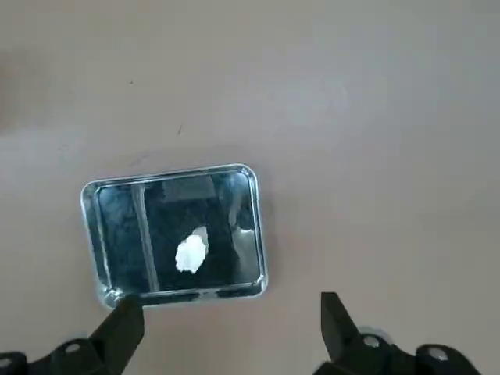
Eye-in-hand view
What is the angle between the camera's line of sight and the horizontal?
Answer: 83°
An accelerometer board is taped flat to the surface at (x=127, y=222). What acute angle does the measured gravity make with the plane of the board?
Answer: 89°
